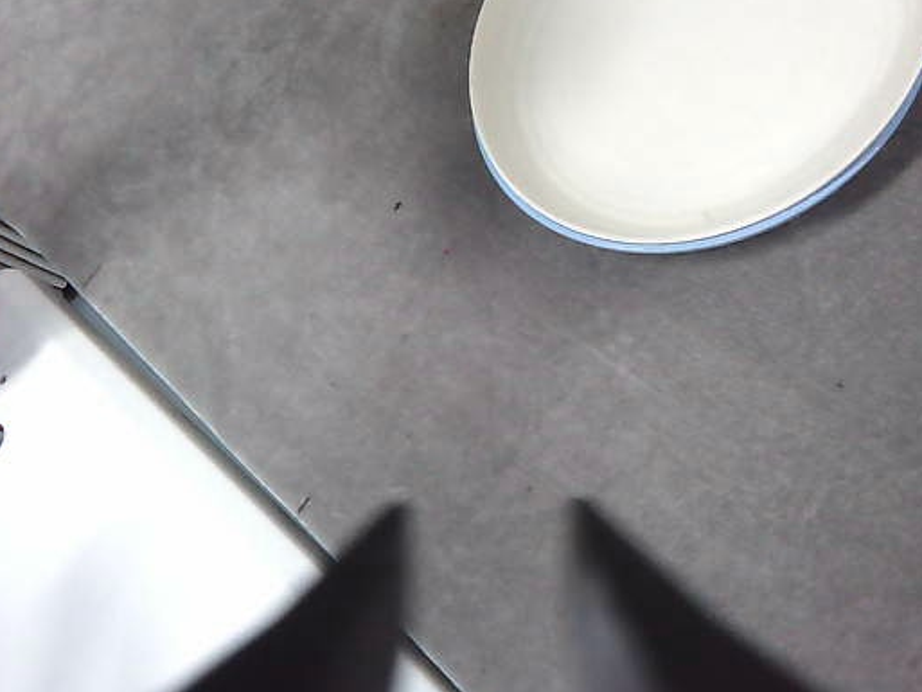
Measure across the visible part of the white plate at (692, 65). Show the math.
Physical size ≈ 19.6 cm
Edge pixels: (471, 77), (921, 77)
Size in pixels = 921 - 471 = 450 px
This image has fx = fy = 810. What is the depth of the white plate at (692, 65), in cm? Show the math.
Depth = focal length * physical size / size in pixels = 810 * 19.6 / 450 = 35.3 cm
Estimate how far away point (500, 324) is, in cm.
37.7
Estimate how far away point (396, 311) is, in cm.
40.2
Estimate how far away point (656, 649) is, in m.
0.080
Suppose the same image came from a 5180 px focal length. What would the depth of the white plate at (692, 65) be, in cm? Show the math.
Depth = focal length * physical size / size in pixels = 5180 * 19.6 / 450 = 225.6 cm
